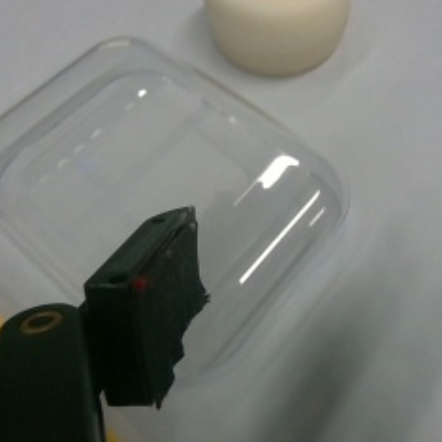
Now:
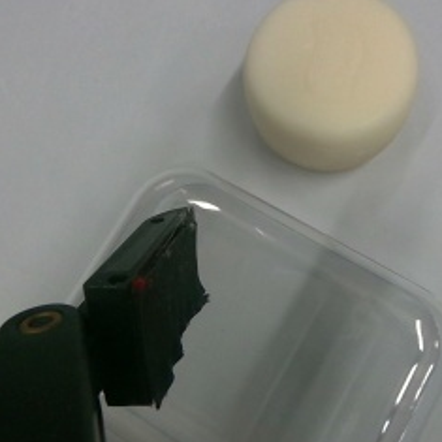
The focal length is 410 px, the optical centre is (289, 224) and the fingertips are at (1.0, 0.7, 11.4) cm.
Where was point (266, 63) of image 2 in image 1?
out of view
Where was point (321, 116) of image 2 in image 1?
[269, 1]
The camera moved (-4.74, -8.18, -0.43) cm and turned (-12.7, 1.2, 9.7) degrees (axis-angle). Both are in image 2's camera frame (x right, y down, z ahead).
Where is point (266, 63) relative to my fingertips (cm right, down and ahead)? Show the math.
In image 1: out of view, so can't triangulate
Estimated depth ≈ 14.5 cm
Right of the camera = (x − centre x) × depth / focal length = (266 − 289) × 14.5 / 410 = -0.8 cm
Down from the camera = (y − centre y) × depth / focal length = (63 − 224) × 14.5 / 410 = -5.7 cm
Offset = (right, down, depth) − fingertips = (-0.8, -5.7, 14.5) − (1.0, 0.7, 11.4) = (-1.8, -6.4, 3.1) cm
Is that point where the fingertips would close? no
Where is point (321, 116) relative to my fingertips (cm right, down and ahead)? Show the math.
In image 1: (269, 1)
Lens distortion: small
With the camera's turn undone = (269, 1) rotated by (12.7, -1.2, -9.7) degrees = (204, -127)
Shift in y = -127 − 116 = -243 px
Pixels from centre = -127 − 224 = -351 px
Depth = (focal length × move down − pixels from centre × move ahead) / shift = (410 × (-8.18) − (-351) × (-0.43)) / (-243) = (-3353.8 − 150.93) / (-243) = -3504.73 / (-243) = 14.4 cm
Right of the camera = (x − centre x) × depth / focal length = (321 − 289) × 14.4 / 410 = 1.1 cm
Down from the camera = (y − centre y) × depth / focal length = (116 − 224) × 14.4 / 410 = -3.8 cm
Offset = (right, down, depth) − fingertips = (1.1, -3.8, 14.4) − (1.0, 0.7, 11.4) = (0.1, -4.5, 3.0) cm
Is that point where the fingertips would close? no
